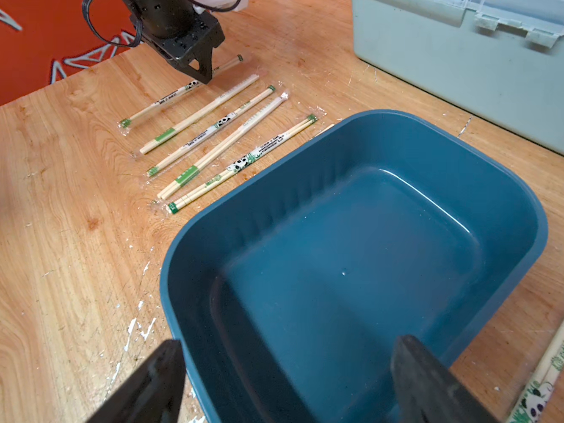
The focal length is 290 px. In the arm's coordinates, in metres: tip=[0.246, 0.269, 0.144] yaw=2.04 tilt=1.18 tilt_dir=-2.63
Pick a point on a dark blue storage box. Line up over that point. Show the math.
Dark blue storage box: pixel (385, 236)
Going straight down, the gripper lands at: (306, 402)
Gap right in the picture ≈ 0.075 m
Gap up in the picture ≈ 0.115 m
Picture right, in the arm's axes = (cos(yaw), sin(yaw)) = (cos(2.04), sin(2.04)) = (-0.452, 0.892)
Picture up, in the arm's axes = (-sin(yaw), cos(yaw)) = (-0.892, -0.452)
Move = gap right × picture right + gap up × picture up = 0.075 × (-0.452, 0.892) + 0.115 × (-0.892, -0.452) = (-0.136, 0.015) m
New position = tip + move = (0.246, 0.269) + (-0.136, 0.015) = (0.110, 0.284) m
Distance to move = √((-0.136)² + 0.015²) = 0.137 m
Lined up before the move (within 0.02 m)? 0.137 ≥ 0.02, so no
